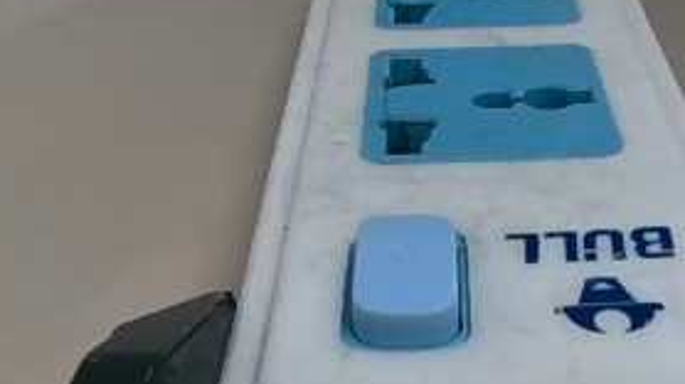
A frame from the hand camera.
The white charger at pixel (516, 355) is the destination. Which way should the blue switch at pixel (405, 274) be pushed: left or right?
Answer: right
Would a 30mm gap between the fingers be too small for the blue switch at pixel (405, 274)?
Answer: no
